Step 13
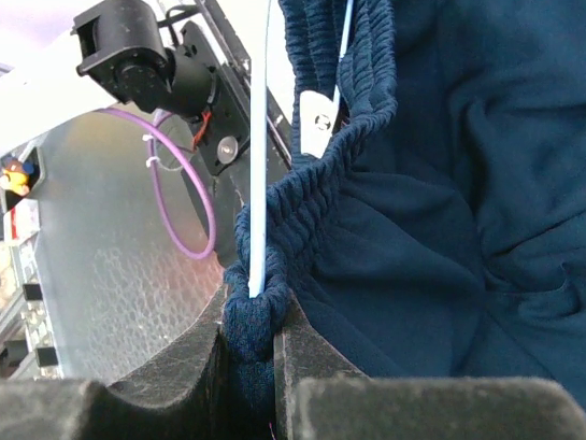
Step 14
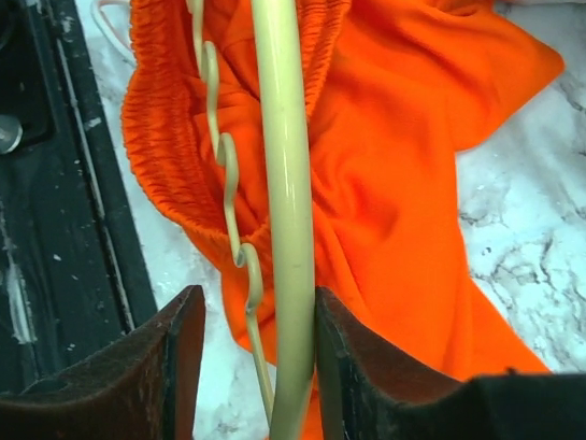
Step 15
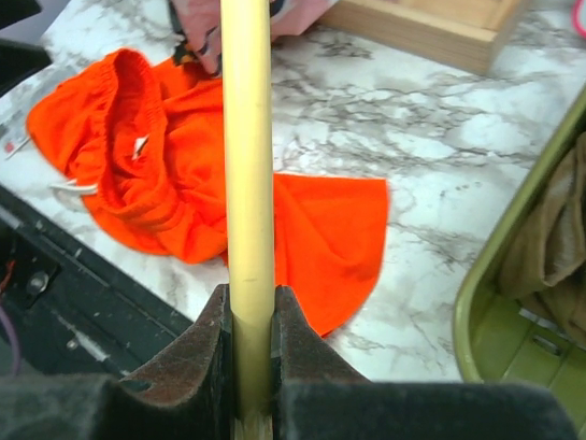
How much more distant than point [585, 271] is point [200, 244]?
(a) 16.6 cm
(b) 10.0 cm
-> a
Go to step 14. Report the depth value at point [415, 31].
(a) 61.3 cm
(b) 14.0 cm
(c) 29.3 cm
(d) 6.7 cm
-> c
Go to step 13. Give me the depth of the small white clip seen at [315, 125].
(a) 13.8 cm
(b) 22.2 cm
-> b
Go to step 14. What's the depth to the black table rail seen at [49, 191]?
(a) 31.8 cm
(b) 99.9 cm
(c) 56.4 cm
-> a
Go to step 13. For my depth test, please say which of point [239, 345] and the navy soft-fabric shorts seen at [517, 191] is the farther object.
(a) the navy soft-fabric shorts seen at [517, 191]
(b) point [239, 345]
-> a
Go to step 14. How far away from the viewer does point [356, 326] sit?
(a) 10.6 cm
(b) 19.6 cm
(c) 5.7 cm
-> a
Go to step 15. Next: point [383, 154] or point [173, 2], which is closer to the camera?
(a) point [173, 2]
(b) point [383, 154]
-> a
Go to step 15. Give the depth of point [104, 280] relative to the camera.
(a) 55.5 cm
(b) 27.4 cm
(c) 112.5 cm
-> a
